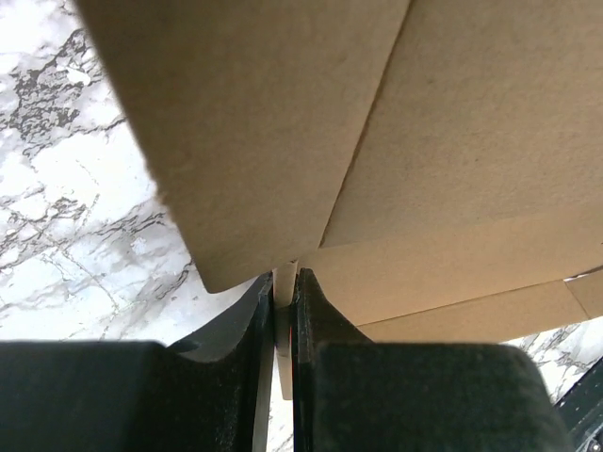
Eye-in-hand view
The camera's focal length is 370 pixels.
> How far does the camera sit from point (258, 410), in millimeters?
76 millimeters
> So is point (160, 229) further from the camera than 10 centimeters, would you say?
yep
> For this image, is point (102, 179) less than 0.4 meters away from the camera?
yep
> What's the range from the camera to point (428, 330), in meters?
0.225 meters
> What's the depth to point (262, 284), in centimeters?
12.2 centimeters
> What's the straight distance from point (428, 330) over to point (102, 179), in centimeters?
19.7 centimeters
